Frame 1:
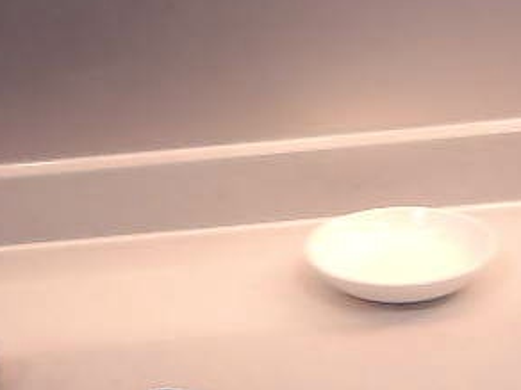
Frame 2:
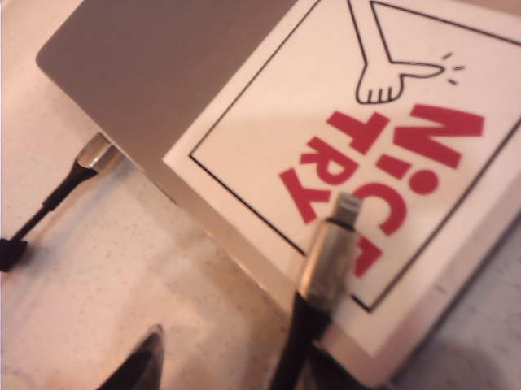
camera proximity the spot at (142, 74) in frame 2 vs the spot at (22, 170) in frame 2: the spot at (142, 74) in frame 2
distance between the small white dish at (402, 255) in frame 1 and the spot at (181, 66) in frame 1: 18 centimetres
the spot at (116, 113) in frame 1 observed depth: 53 centimetres
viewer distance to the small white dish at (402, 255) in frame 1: 46 centimetres
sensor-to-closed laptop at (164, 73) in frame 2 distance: 15 centimetres
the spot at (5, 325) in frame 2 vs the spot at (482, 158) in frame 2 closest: the spot at (482, 158) in frame 2
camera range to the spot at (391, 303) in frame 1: 42 centimetres
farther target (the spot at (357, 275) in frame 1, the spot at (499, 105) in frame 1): the spot at (499, 105) in frame 1
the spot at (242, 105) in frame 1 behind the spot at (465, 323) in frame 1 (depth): 14 centimetres
